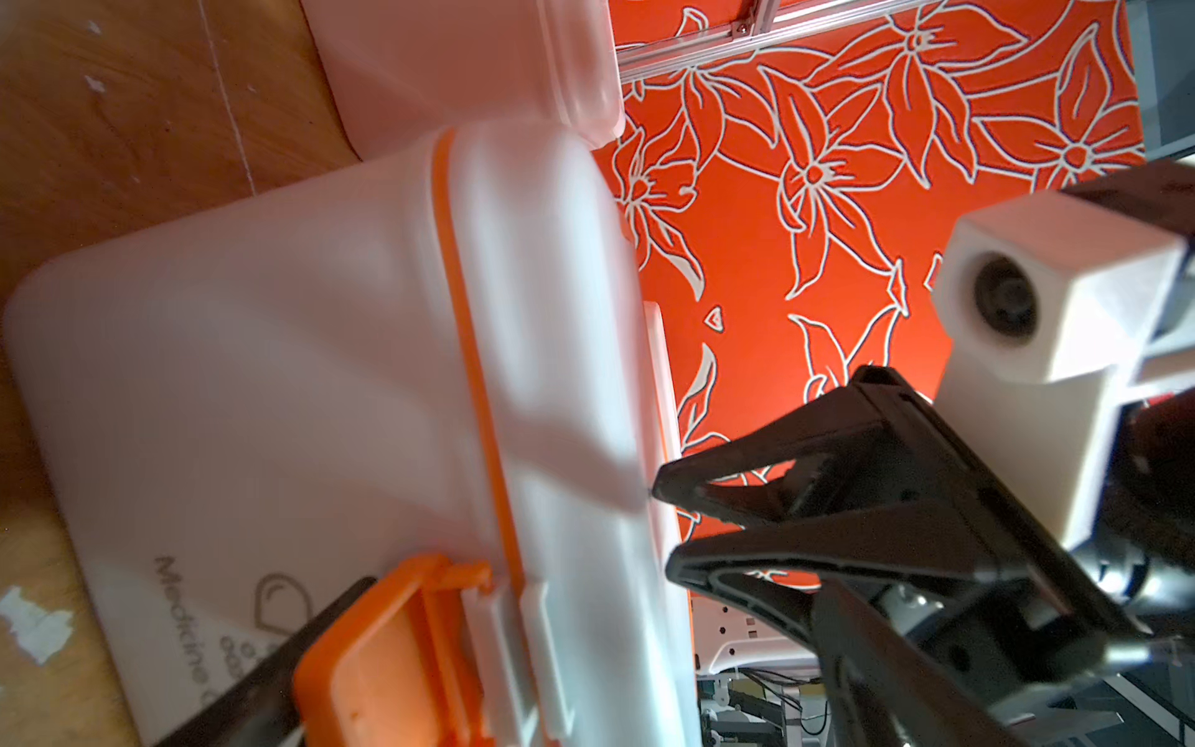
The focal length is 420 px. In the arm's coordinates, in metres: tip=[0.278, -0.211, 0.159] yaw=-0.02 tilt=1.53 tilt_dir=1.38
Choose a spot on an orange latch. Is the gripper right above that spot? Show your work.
Orange latch: at (387, 647)
Where the gripper would land: (215, 648)
Gap right in the image ≈ -0.024 m (measured in the arm's xy plane; from this camera angle, the point appears right of the landing spot)
Gap up in the image ≈ -0.014 m
Image right, in the arm's axes = (cos(yaw), sin(yaw)) = (cos(-0.02), sin(-0.02)) = (1.000, -0.020)
Image up, in the arm's axes = (-sin(yaw), cos(yaw)) = (0.020, 1.000)
Move = gap right × image right + gap up × image up = -0.024 × (1.000, -0.020) + (-0.014) × (0.020, 1.000) = (-0.024, -0.014) m
Target = tip + move = (0.278, -0.211) + (-0.024, -0.014) = (0.254, -0.225) m
Length of the move = √((-0.024)² + (-0.014)²) = 0.028 m
Lined up (within 0.02 m)? 0.028 ≥ 0.02, so no
